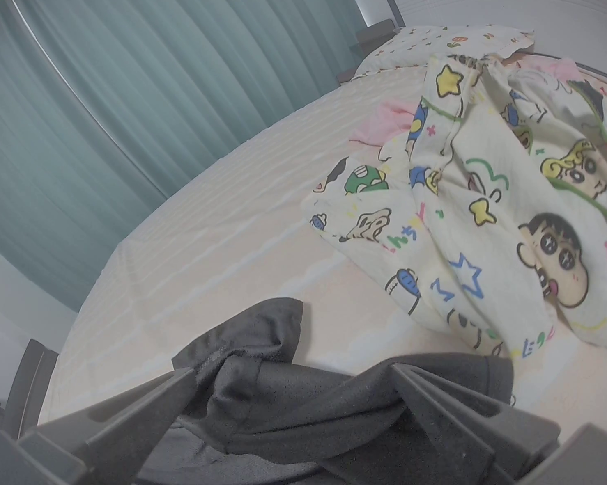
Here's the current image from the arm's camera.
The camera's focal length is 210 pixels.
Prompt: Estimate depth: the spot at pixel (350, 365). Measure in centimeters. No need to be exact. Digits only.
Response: 11

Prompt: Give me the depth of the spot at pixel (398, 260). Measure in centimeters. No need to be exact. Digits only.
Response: 13

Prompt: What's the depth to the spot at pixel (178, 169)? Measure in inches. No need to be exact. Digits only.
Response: 47

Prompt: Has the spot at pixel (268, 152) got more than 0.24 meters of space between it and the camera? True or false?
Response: True

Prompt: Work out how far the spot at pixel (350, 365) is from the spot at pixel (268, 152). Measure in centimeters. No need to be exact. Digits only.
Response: 55

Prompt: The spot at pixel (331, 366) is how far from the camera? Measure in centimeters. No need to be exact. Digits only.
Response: 12

